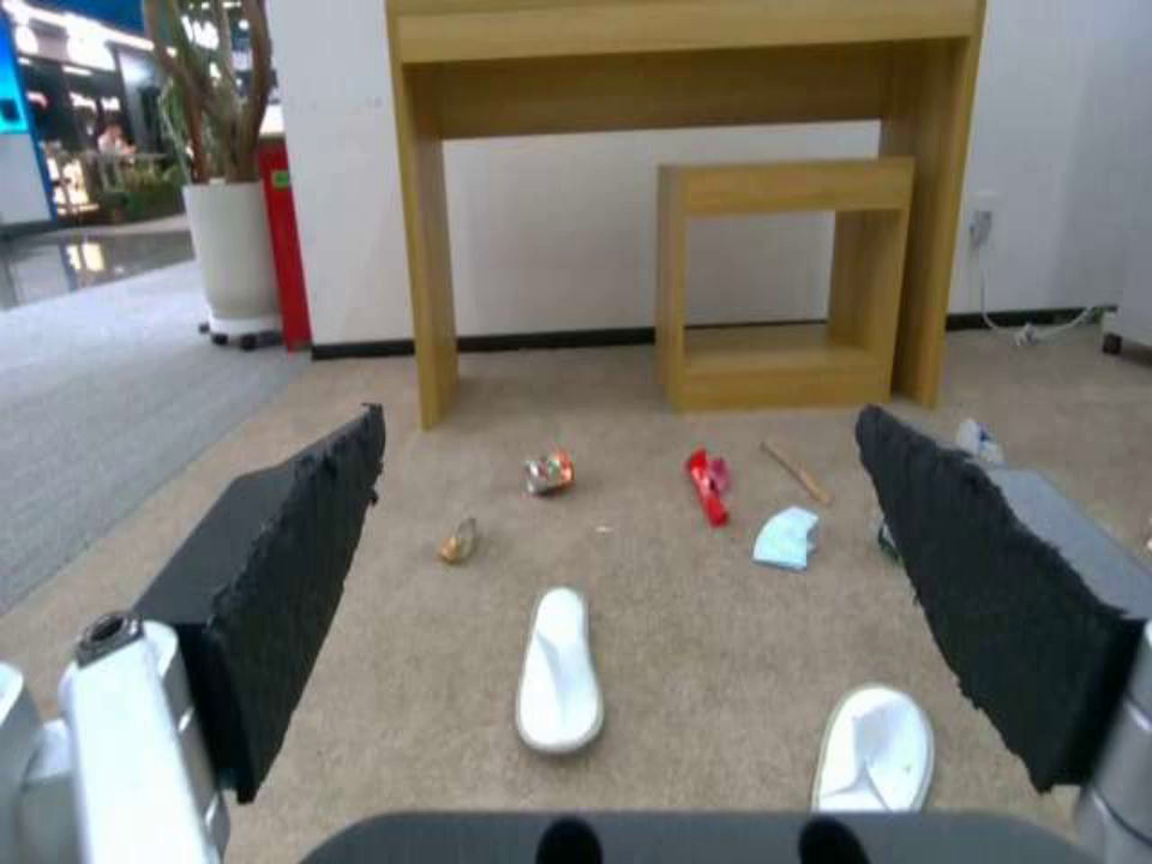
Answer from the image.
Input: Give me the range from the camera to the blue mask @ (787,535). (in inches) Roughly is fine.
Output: 39 inches
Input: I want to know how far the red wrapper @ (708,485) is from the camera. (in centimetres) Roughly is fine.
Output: 116 centimetres
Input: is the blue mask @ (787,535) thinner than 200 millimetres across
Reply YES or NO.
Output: YES
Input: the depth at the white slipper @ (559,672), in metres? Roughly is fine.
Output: 0.74 metres
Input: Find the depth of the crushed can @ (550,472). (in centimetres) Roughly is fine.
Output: 120 centimetres
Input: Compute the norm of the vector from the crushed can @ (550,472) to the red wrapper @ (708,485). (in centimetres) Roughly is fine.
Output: 33 centimetres
